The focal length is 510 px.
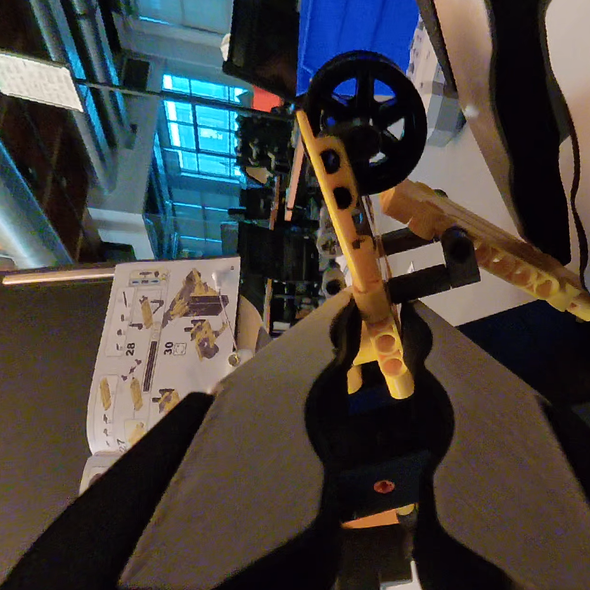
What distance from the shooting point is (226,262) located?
514 mm

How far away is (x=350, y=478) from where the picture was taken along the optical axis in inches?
5.62

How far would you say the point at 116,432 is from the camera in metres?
0.471

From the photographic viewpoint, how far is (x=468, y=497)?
0.070m

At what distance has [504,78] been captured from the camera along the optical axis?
12.3 centimetres

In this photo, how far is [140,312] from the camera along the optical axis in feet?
1.688

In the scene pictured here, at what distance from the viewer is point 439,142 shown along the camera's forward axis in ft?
1.161

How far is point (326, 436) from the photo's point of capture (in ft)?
0.279
